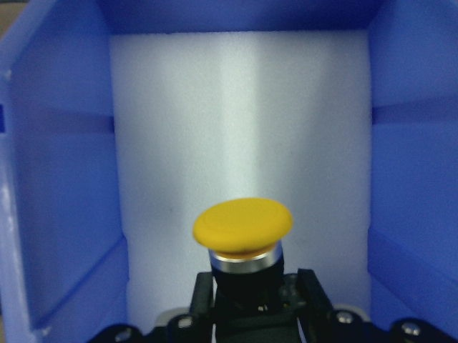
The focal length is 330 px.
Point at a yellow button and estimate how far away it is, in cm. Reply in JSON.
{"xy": [245, 225], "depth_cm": 13.0}
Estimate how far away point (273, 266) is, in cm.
13.1
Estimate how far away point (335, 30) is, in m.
0.226
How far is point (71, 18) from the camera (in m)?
0.166
